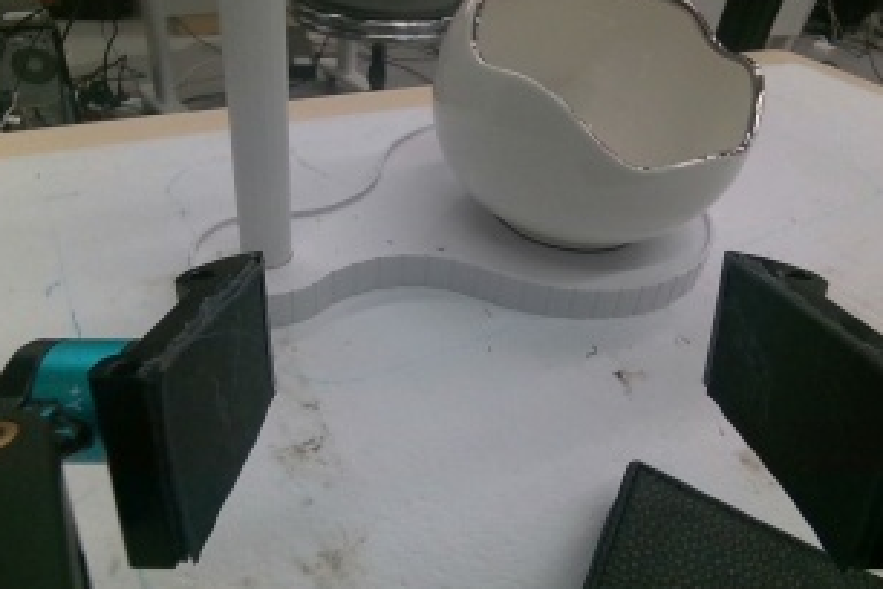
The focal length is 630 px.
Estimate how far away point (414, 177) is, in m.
0.315
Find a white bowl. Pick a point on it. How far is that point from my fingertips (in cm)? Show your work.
Where the fingertips would meet: pixel (489, 327), depth: about 11.4 cm
White bowl: pixel (598, 105), depth: about 31.2 cm
Ahead = object depth - fingertip depth = 31.2 - 11.4 = 19.8 cm
Right of the fingertips: about 7.1 cm
Down from the fingertips: about -9.7 cm
Straight-line distance = sqrt(ahead^2 + right^2 + down^2) = sqrt(19.8^2 + 7.1^2 + (-9.7)^2) = 23.2 cm
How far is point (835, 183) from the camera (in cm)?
40.1
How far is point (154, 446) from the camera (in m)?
0.068
